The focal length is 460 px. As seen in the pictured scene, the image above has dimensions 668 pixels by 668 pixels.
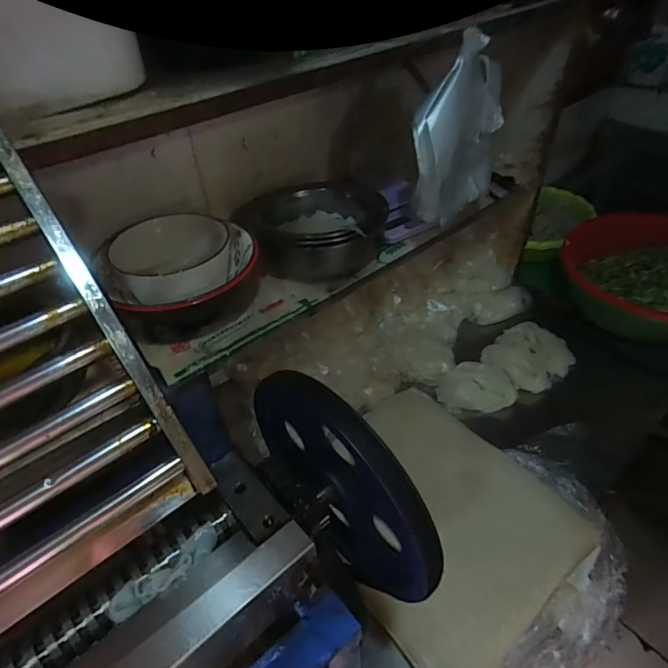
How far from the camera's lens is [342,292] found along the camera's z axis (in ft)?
2.20

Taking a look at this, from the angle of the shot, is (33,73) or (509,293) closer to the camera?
(33,73)

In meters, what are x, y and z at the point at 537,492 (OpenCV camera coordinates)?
(0.292, 0.227, 0.662)

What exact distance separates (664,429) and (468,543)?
854 millimetres

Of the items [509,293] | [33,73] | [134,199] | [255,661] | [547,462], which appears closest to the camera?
[255,661]

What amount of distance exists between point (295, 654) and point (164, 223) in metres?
0.50

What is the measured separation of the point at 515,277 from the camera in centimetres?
103.2

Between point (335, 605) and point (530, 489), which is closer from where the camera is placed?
point (335, 605)

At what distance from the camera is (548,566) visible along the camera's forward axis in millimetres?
605

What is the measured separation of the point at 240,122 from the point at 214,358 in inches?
13.77

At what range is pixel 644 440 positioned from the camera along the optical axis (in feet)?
4.05

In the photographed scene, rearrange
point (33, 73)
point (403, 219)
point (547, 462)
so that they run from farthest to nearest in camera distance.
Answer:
1. point (403, 219)
2. point (547, 462)
3. point (33, 73)

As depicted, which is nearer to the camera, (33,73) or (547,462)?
(33,73)

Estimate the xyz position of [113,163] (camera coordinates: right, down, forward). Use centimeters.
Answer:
(-28.1, -21.7, 58.7)

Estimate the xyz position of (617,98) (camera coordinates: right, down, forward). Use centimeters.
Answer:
(77.1, -64.1, 126.8)

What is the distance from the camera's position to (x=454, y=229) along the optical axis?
2.627 feet

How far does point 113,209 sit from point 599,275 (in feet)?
3.01

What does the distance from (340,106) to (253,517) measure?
27.28 inches

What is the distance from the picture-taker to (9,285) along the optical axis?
30.5 centimetres

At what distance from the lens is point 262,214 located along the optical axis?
0.66m

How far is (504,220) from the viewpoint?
0.95 meters

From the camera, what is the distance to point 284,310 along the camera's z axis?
2.074 ft

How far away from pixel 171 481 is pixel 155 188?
46.4 cm
